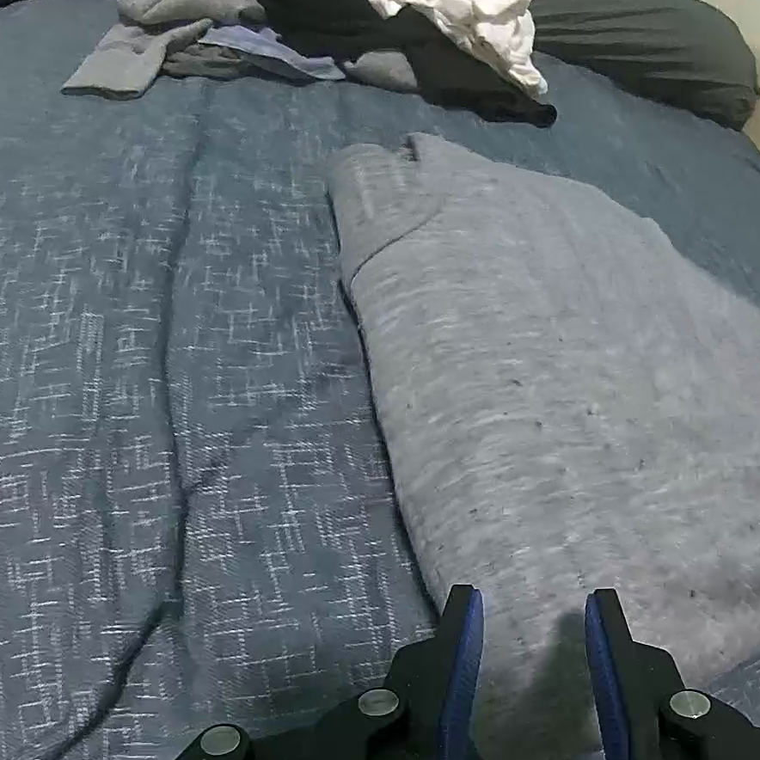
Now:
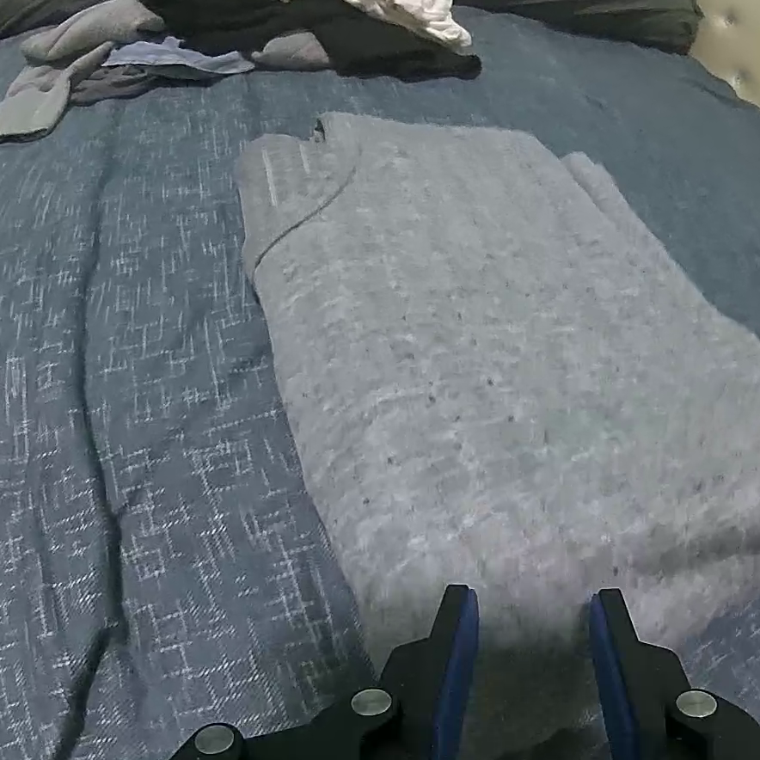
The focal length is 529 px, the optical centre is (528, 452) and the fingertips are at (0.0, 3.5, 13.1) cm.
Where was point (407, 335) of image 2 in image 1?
[512, 360]
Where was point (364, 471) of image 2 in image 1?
[472, 484]
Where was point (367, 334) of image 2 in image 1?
[475, 355]
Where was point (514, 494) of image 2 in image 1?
[613, 518]
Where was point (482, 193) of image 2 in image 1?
[569, 231]
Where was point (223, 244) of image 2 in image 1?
[315, 248]
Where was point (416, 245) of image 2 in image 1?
[514, 270]
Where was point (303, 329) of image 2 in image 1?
[408, 343]
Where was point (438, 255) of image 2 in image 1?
[535, 281]
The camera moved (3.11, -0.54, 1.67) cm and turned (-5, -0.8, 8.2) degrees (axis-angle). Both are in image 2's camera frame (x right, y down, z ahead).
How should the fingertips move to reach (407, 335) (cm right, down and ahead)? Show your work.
Same point in image 1: (512, 360)
Lens distortion: small
Without the rotation = (512, 360) rotated by (5, 0.8, -8.2) degrees = (503, 315)
Shift in x = 503 - 407 = 96 px
Pixels from centre = 503 - 528 = -25 px
Depth = (focal length * move right - pixels from centre * move ahead) / shift = (529 * 3.11 - (-25) * 1.67) / 96 = (1645.19 - (-41.75)) / 96 = 1686.94 / 96 = 17.6 cm
Right of the camera = (x - centre x) * depth / focal length = (407 - 528) * 17.6 / 529 = -4.0 cm
Down from the camera = (y - centre y) * depth / focal length = (335 - 452) * 17.6 / 529 = -3.9 cm
Offset = (right, down, depth) - fingertips = (-4.0, -3.9, 17.6) - (0.0, 3.5, 13.1) = (-4.0, -7.4, 4.5) cm
Between the fingers? no
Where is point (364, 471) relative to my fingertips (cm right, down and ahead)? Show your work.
Same point in image 1: (472, 484)
Lens distortion: small
Without the rotation = (472, 484) rotated by (5, 0.8, -8.2) degrees = (481, 445)
Shift in x = 481 - 364 = 117 px
Pixels from centre = 481 - 528 = -47 px
Depth = (focal length * move right - pixels from centre * move ahead) / shift = (529 * 3.11 - (-47) * 1.67) / 117 = (1645.19 - (-78.49)) / 117 = 1723.68 / 117 = 14.7 cm
Right of the camera = (x - centre x) * depth / focal length = (364 - 528) * 14.7 / 529 = -4.6 cm
Down from the camera = (y - centre y) * depth / focal length = (471 - 452) * 14.7 / 529 = 0.5 cm
Offset = (right, down, depth) - fingertips = (-4.6, 0.5, 14.7) - (0.0, 3.5, 13.1) = (-4.6, -3.0, 1.6) cm
Between the fingers? no
